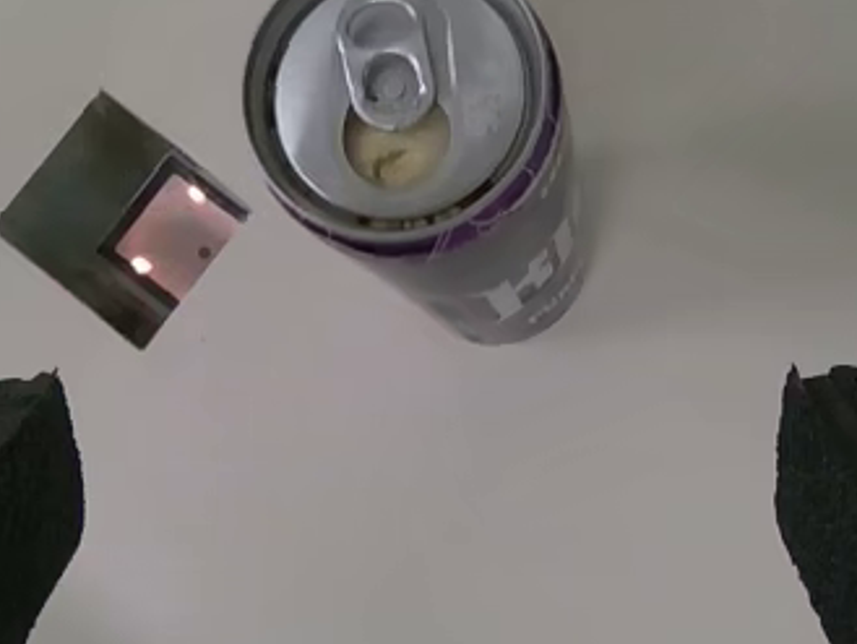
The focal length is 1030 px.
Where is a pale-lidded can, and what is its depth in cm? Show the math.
Pixel: (405, 87)
Opposite edges: (353, 253), (527, 3)
Apparent span = sqrt((527 - 353)**2 + (253 - 3)**2) = 305 px
Real span ~ 5.2 cm
Distance = focal length * real span / apparent span = 1030 * 5.2 / 305 = 17.6 cm
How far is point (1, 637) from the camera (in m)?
0.095
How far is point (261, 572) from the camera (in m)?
0.320
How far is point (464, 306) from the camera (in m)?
0.234
